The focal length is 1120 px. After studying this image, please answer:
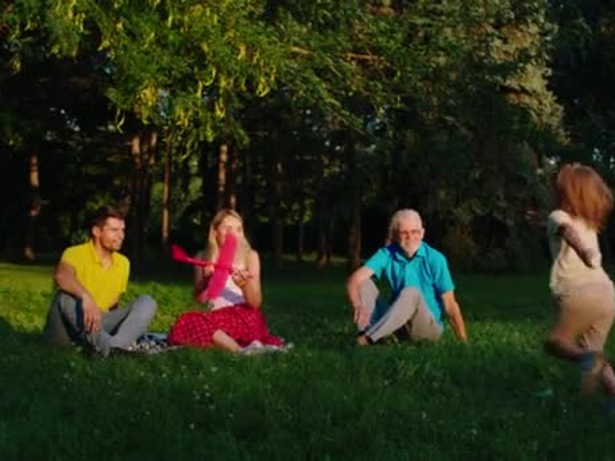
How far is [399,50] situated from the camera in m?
19.0

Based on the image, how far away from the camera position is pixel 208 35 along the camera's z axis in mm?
14399

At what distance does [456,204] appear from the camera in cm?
3556

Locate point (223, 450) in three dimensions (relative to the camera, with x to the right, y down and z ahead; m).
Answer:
(-0.42, 1.10, 5.54)

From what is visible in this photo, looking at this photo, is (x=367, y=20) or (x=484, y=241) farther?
(x=484, y=241)

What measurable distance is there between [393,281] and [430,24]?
1102cm

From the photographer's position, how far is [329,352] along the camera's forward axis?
9.14 metres

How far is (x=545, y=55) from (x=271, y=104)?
7.17 m

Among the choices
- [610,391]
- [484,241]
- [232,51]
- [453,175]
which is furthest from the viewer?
[484,241]

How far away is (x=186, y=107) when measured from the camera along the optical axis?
1499 cm

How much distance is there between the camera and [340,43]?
1814cm

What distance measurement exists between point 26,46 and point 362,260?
3081 centimetres

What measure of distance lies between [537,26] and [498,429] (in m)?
26.5

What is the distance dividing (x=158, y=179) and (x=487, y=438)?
44123mm

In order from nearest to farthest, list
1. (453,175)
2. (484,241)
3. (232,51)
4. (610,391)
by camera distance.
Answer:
(610,391) < (232,51) < (453,175) < (484,241)

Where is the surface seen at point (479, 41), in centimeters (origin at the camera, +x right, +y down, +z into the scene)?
(391, -431, 2538)

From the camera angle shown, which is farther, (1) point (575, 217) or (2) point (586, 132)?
(2) point (586, 132)

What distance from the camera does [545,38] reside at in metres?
30.6

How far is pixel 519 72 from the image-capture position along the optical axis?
2655 cm

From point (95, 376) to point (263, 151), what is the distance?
28.8 m

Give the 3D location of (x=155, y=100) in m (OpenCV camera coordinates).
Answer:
(-2.02, -1.73, 14.83)

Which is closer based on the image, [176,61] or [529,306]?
[176,61]

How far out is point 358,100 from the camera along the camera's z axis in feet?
79.8
